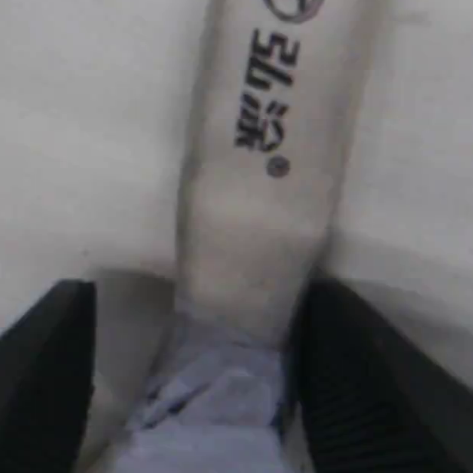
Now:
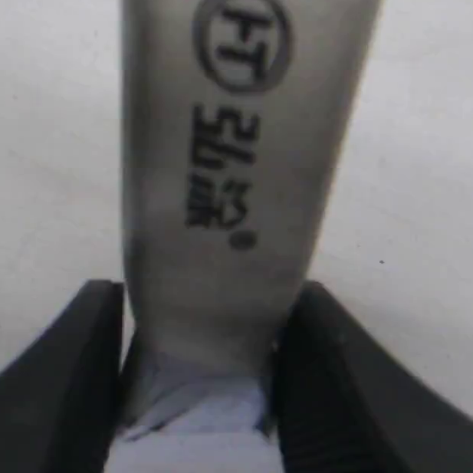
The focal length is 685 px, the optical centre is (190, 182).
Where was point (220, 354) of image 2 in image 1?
moved
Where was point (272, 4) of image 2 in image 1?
moved
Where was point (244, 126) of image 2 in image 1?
moved
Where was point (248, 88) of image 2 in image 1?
moved
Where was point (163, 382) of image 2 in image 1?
moved
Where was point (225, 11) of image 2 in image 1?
moved
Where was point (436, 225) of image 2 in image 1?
out of view
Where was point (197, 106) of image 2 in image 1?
moved
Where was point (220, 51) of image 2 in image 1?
moved
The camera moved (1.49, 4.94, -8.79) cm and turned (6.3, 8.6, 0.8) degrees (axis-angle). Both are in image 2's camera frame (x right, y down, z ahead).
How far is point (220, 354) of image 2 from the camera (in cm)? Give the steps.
In image 1: it moved, so can't triangulate
Depth by eye ≈ 10.9 cm
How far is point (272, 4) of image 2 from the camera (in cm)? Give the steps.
In image 1: it moved, so can't triangulate
Depth by eye ≈ 7.0 cm
